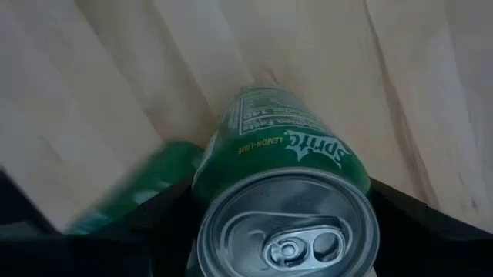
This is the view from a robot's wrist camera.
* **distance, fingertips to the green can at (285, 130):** 3.8cm
